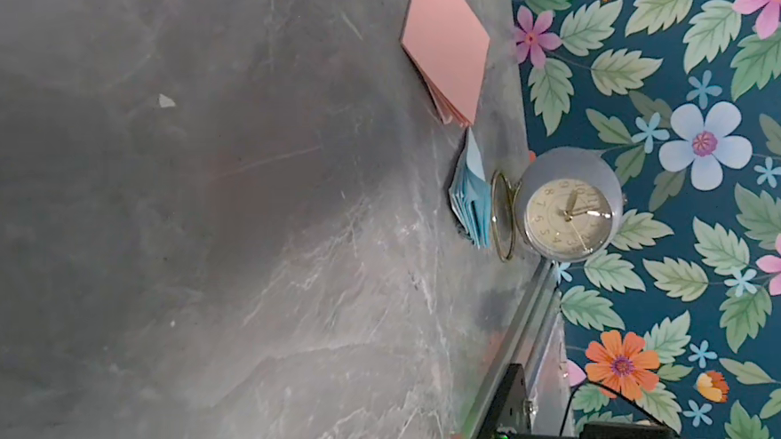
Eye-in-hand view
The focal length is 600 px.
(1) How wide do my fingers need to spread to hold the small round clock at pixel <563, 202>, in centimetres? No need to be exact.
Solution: About 9 centimetres.
